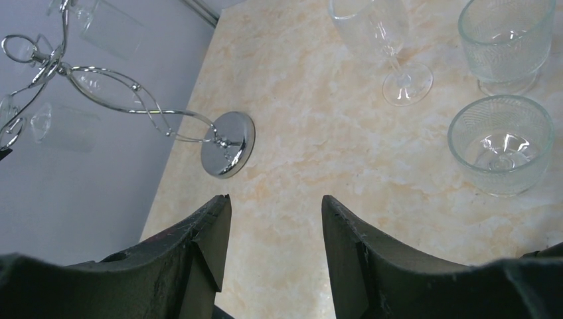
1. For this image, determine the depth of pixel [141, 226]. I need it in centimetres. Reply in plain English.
Measured from the camera, pixel [141, 226] is 78.5 centimetres away.
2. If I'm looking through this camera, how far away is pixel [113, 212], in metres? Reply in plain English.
Pixel [113, 212] sits 0.729 metres from the camera.
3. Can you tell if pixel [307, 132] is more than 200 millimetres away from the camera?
Yes.
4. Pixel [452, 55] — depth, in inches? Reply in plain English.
The z-distance from the camera to pixel [452, 55] is 15.0 inches.
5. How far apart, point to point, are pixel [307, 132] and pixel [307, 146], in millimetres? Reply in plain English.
Straight-line distance, pixel [307, 132] to pixel [307, 146]: 26 millimetres.
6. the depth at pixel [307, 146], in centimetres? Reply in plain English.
The estimated depth of pixel [307, 146] from the camera is 48.5 centimetres.
